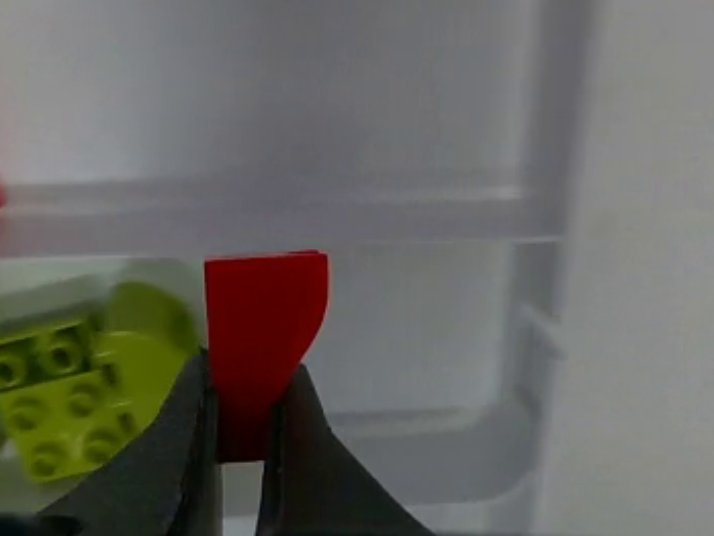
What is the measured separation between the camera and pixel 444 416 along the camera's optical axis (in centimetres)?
26.2

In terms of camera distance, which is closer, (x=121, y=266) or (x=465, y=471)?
(x=121, y=266)

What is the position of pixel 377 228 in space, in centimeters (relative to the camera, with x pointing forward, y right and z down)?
(23.2, 0.5, -1.1)

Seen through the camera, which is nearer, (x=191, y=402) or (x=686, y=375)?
(x=191, y=402)

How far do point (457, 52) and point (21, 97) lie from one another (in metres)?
0.12

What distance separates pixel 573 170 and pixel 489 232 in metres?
0.03

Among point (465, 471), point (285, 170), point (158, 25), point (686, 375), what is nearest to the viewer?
point (158, 25)

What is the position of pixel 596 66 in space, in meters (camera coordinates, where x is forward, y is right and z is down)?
(0.232, 0.067, -0.057)

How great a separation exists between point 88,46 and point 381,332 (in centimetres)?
11.8

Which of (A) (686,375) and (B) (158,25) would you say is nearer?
(B) (158,25)

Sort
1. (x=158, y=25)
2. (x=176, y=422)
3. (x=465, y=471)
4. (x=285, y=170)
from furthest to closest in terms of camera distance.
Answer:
(x=465, y=471) > (x=285, y=170) > (x=158, y=25) > (x=176, y=422)

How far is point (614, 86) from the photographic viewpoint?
23.5cm

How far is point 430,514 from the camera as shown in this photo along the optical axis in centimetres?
26.9

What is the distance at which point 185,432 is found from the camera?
10.3 cm

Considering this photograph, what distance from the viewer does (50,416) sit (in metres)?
0.22

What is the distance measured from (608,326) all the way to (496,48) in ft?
0.33

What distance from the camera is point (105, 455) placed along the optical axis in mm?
225

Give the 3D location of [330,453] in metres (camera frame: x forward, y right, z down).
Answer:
(0.097, -0.003, 0.023)

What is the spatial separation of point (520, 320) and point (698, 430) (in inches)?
3.52

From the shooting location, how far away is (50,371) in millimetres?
212

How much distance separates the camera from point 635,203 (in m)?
0.25

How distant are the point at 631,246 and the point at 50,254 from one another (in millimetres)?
173

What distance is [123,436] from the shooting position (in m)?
0.22
